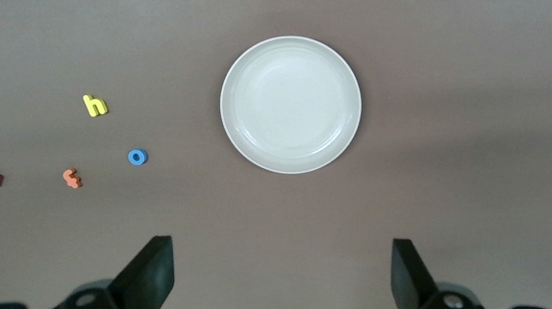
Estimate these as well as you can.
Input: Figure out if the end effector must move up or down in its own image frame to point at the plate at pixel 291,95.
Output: up
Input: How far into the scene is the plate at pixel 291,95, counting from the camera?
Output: ~53.9 cm
